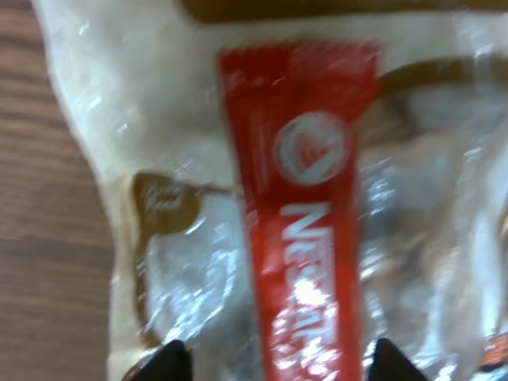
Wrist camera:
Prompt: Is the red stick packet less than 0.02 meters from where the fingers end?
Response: Nope.

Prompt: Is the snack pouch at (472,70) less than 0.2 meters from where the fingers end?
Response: Yep.

